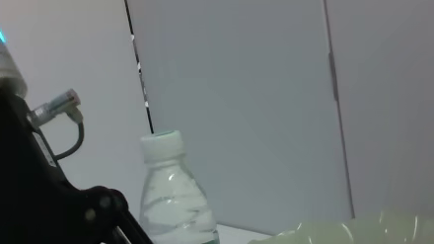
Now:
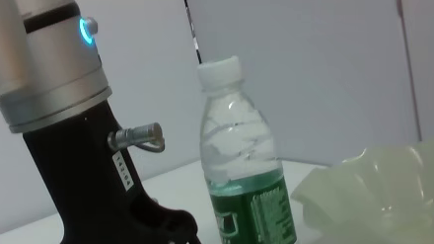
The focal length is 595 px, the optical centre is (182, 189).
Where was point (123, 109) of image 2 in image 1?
[71, 166]
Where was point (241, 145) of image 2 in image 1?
[179, 216]
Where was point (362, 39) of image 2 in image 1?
[301, 117]
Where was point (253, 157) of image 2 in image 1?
[190, 228]
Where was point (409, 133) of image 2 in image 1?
[343, 210]
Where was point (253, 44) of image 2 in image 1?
[200, 113]
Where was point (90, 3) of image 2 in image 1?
[44, 62]
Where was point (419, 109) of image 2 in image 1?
[352, 187]
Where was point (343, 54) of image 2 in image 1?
[284, 130]
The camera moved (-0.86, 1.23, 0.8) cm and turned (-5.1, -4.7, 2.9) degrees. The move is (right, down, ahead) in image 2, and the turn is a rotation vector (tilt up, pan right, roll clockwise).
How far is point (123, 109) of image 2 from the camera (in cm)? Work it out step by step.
Match in image 1: (71, 166)
Lens distortion: small
Without the rotation = (71, 166) rotated by (5.1, 4.7, -2.9) degrees = (118, 118)
Shift in y = 118 - 109 = 9 px, too small to triangulate
Depth: about 87.7 cm
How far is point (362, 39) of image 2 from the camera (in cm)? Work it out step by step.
Match in image 1: (301, 117)
Lens distortion: small
Without the rotation = (301, 117) rotated by (5.1, 4.7, -2.9) degrees = (350, 53)
Shift in y = 53 - 39 = 14 px
Pixels from centre = 53 - 189 = -136 px
Depth = (focal length * move down - pixels from centre * move ahead) / shift = (595 * 1.23 - (-136) * 0.8) / 14 = (731.85 - (-108.8)) / 14 = 840.65 / 14 = 60.0 cm
